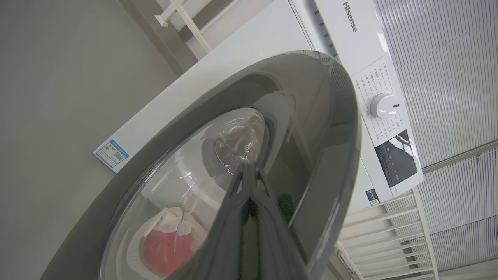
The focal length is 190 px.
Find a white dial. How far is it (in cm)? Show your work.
Location: (383, 105)
Edge pixels: (380, 118), (388, 93)
Apparent size = sqrt((388 - 380)**2 + (118 - 93)**2) = 26 px
Physical size ~ 5.5 cm
Depth = focal length * physical size / apparent size = 190 * 5.5 / 26 = 40.2 cm
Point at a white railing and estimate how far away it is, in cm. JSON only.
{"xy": [389, 221], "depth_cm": 159.7}
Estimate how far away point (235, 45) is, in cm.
36.7
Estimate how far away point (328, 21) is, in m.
0.346
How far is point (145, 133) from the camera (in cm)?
51.0
